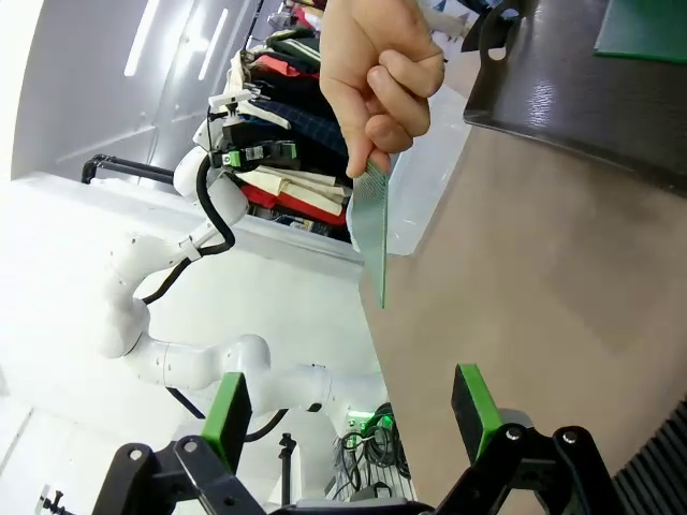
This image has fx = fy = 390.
Between the spot at pixel [427, 217] and the spot at pixel [493, 33], the one that comes first in depth is the spot at pixel [493, 33].
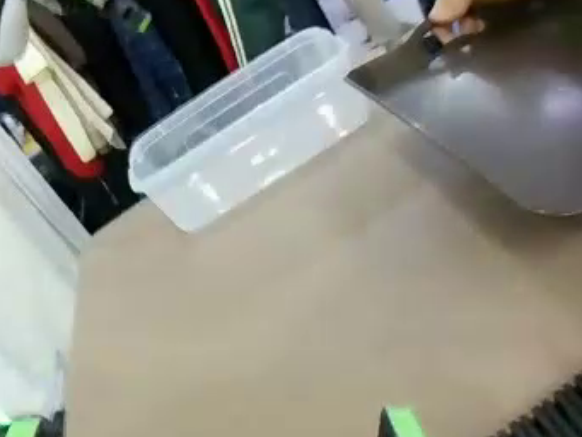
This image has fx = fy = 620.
Between the spot at pixel [50, 130] and the spot at pixel [343, 120], the one that comes first in depth is the spot at pixel [343, 120].
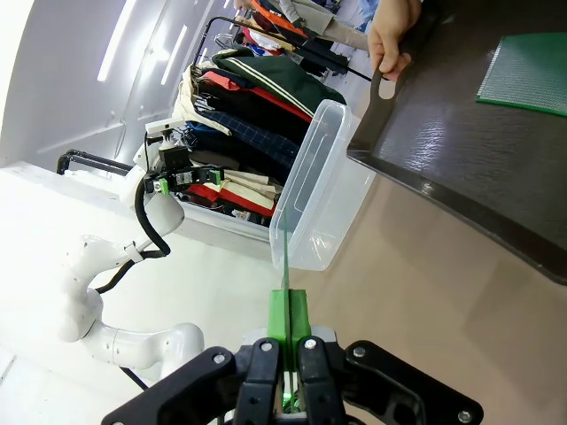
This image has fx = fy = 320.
Between the spot at pixel [448, 325] and the spot at pixel [28, 214], the one that comes first in depth is the spot at pixel [448, 325].
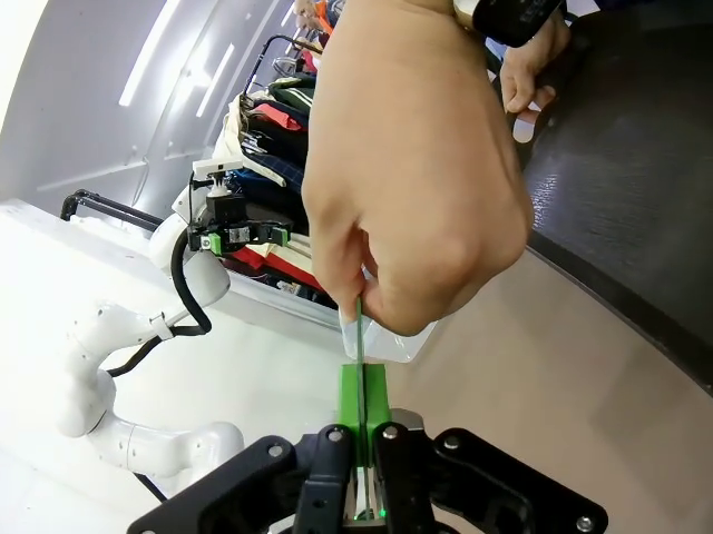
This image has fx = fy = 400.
Between the spot at pixel [86, 492] and the spot at pixel [641, 200], the one that comes first in depth is the spot at pixel [641, 200].
